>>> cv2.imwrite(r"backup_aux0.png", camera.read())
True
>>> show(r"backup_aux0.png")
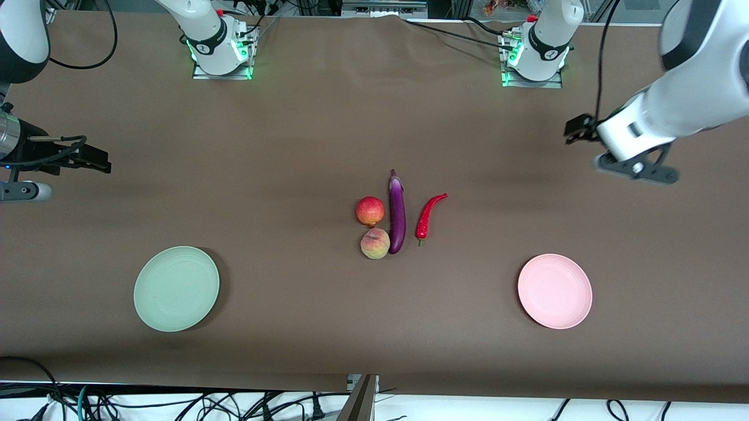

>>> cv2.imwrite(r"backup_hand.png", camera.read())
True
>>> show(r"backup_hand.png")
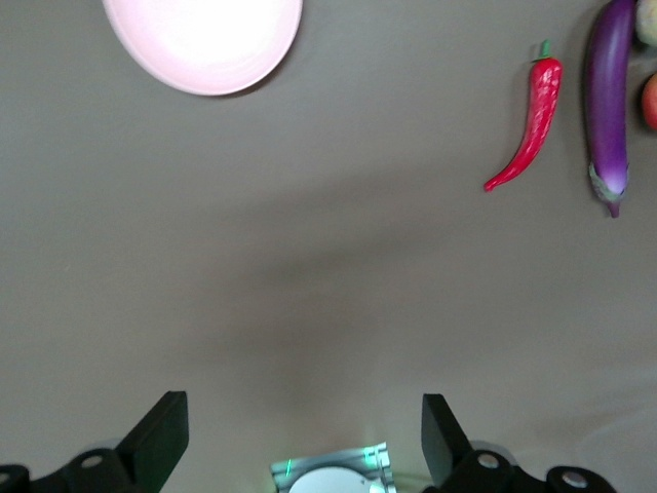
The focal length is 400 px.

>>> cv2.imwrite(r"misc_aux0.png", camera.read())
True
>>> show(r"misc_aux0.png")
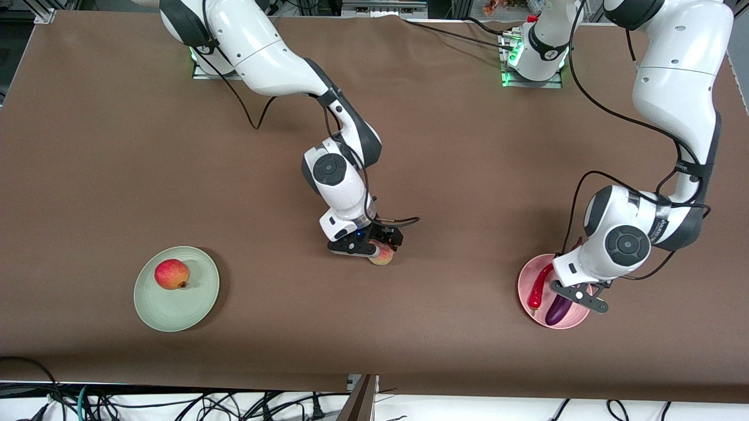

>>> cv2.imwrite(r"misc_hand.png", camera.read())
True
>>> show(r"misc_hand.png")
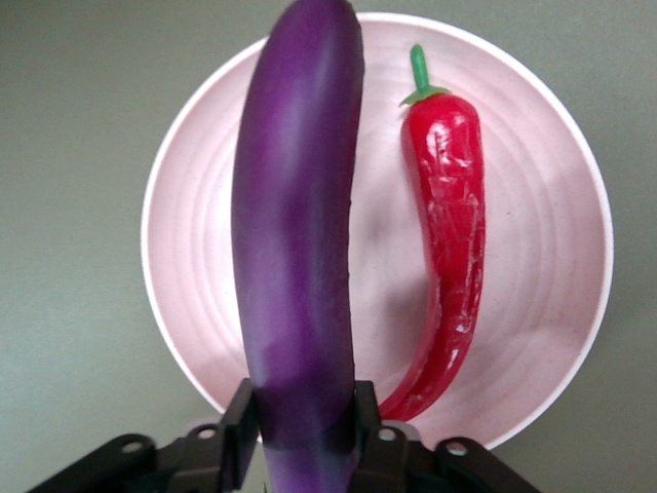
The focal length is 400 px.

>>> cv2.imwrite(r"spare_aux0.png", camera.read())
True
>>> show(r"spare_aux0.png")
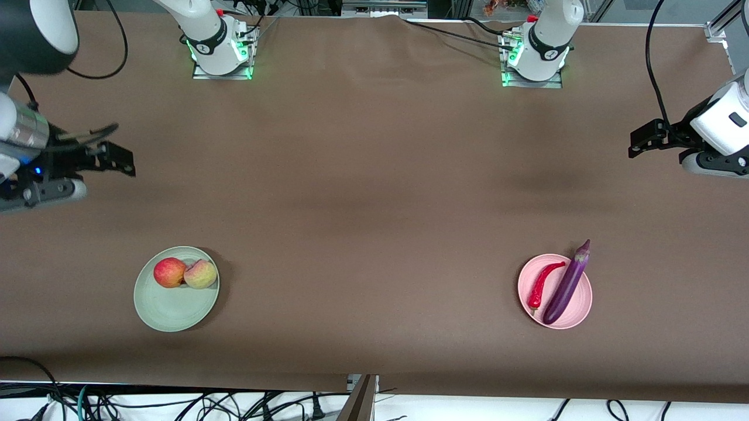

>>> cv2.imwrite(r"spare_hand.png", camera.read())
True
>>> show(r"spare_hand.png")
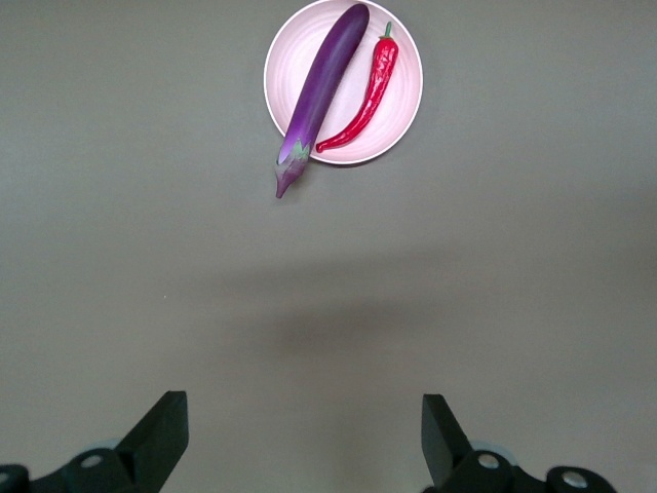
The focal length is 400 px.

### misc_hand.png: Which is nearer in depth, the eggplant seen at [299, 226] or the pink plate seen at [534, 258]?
The eggplant.

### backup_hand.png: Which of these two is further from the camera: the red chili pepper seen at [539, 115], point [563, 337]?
Point [563, 337].

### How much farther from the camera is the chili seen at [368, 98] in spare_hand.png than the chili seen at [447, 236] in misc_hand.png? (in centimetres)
34.3 centimeters.

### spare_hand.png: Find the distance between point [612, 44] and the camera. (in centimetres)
50.6 centimeters.

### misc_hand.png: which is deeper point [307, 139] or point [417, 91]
Point [417, 91].

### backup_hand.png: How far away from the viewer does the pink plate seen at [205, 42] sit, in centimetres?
42.8 centimeters.

